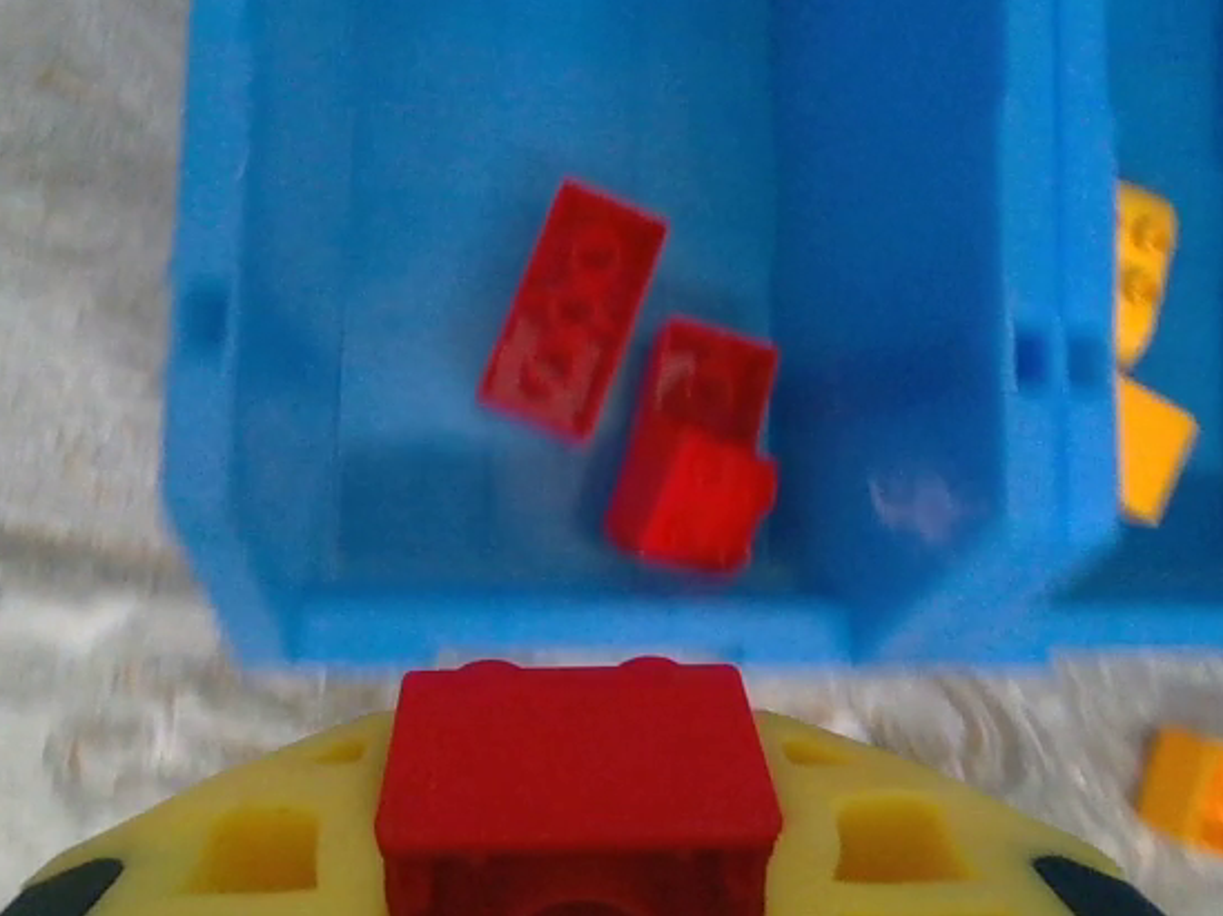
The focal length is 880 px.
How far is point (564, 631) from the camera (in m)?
0.198
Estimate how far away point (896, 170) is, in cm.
19.5
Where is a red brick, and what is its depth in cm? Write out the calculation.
Pixel: (580, 763)
Edge pixels: (377, 815), (780, 815)
Span in the image = 780 - 377 = 403 px
True span ≈ 2.8 cm
Depth = focal length * true span / span in the image = 880 * 2.8 / 403 = 6.1 cm
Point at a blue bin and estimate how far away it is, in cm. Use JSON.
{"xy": [569, 629], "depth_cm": 19.8}
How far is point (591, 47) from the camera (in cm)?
26.0
